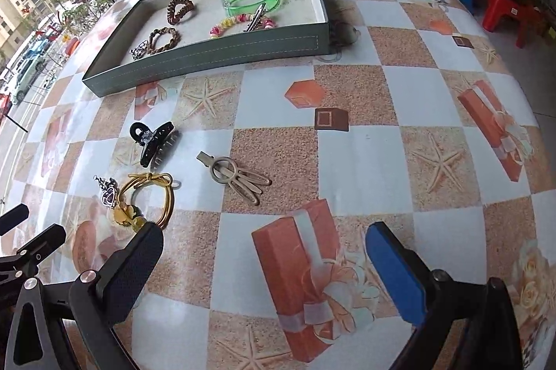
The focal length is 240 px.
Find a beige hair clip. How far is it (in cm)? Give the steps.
Position in the image: (233, 177)
Endpoints: (197, 155), (262, 193)
Apparent size = √((262 − 197)² + (193 − 155)²) = 75 px
Real size ≈ 5.4 cm
Distance = focal length × real size / apparent size = 240 × 5.4 / 75 = 17.3 cm
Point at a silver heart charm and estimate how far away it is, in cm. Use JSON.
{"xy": [110, 195], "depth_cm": 18.0}
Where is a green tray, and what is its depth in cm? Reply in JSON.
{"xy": [207, 62], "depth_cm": 21.8}
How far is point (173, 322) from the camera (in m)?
0.13
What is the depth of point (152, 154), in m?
0.19
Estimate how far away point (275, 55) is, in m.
0.21
